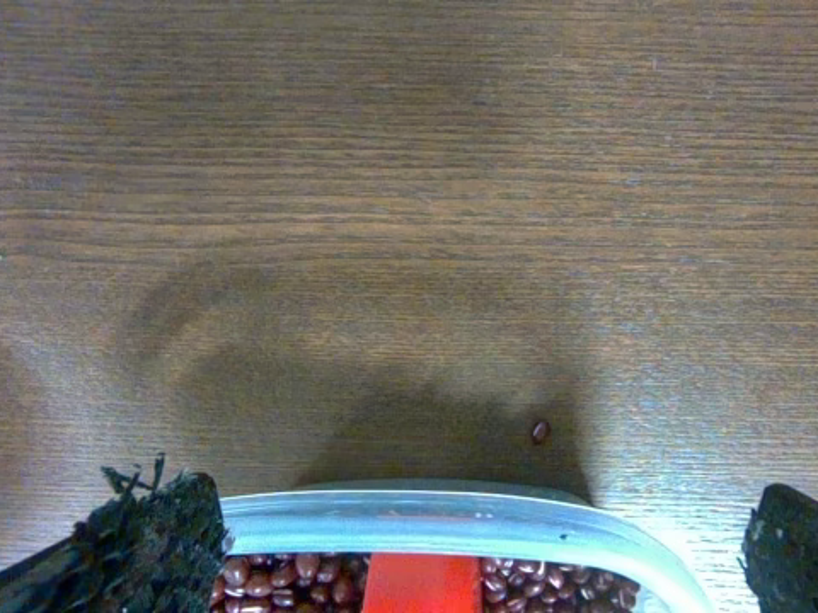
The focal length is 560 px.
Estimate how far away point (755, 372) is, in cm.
19.9
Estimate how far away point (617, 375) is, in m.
0.200
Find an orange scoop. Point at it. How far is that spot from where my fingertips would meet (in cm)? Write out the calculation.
Where the fingertips would meet: pixel (491, 508), depth: about 9.5 cm
Orange scoop: pixel (420, 584), depth: about 14.8 cm
Ahead = object depth - fingertip depth = 14.8 - 9.5 = 5.3 cm
Right of the fingertips: about -1.9 cm
Down from the fingertips: about 4.0 cm
Distance = sqrt(ahead^2 + right^2 + down^2) = sqrt(5.3^2 + (-1.9)^2 + 4.0^2) = 6.9 cm
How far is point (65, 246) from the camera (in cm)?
20.0
